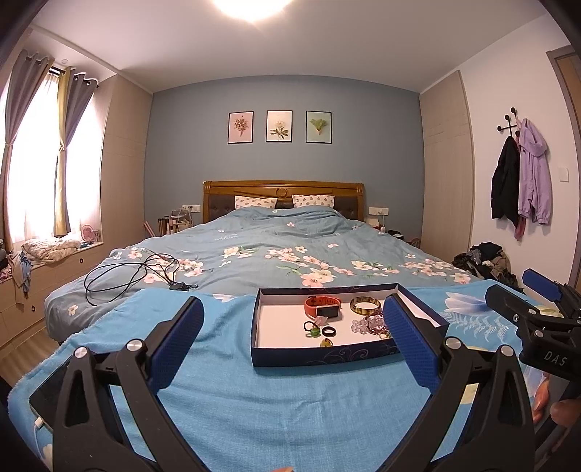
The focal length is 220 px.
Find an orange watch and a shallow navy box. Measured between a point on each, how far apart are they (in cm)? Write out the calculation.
Orange watch: at (331, 307), depth ≈ 36.4 cm
Shallow navy box: at (279, 341), depth ≈ 30.1 cm
Difference in the image plane ≈ 9.2 cm
Depth difference = 36.4 − 30.1 = 6.3 cm
Total distance = √(difference in the image plane² + depth difference²) = √(9.2² + 6.3²) = 11.2 cm
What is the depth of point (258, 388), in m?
0.207
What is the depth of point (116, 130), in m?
1.698
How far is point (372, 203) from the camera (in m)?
2.492
